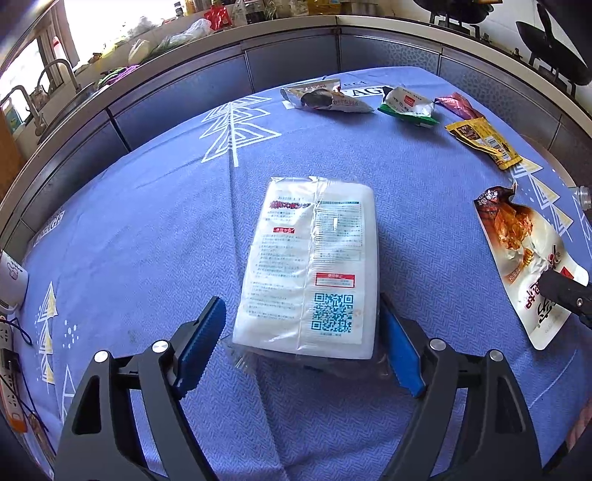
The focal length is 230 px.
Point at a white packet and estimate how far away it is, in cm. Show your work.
Location: (314, 265)
Endpoints: (244, 275), (379, 278)
Size in pixels = √((379 − 244)² + (278 − 275)²) = 135 px
Actual size ≈ 6.0 cm
Distance = focal length × actual size / size in pixels = 230 × 6.0 / 135 = 10.2 cm
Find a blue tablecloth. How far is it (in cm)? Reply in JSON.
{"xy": [148, 222], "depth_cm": 17.7}
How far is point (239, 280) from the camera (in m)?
0.135
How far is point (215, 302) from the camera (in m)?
0.104
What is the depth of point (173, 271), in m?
0.146
